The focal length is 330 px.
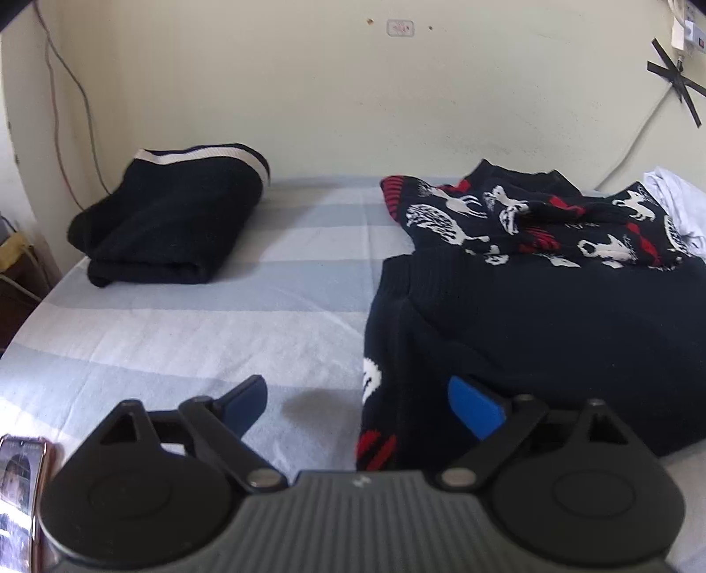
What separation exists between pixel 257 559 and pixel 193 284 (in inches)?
10.20

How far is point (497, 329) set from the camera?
0.172 metres

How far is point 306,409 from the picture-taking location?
0.535ft

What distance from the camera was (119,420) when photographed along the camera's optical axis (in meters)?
0.073

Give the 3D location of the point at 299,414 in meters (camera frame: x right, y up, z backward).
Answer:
(-0.032, -0.058, -0.161)

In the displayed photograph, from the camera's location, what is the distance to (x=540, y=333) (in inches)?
6.56

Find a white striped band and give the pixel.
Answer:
(193,156)

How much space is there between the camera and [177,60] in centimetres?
33.4

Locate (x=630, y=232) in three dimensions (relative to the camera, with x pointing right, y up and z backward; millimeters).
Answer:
(272, 71, -246)

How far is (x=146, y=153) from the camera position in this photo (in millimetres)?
328

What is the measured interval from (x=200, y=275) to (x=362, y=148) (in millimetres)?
307

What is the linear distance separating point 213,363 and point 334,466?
0.337 ft

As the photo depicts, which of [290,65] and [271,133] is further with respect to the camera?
[271,133]

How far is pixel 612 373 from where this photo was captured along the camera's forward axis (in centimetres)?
13.7

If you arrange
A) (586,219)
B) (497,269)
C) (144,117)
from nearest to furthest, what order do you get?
(497,269)
(586,219)
(144,117)

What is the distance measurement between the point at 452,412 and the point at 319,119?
42.8cm

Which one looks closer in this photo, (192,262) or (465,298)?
(465,298)

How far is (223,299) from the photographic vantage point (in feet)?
0.781
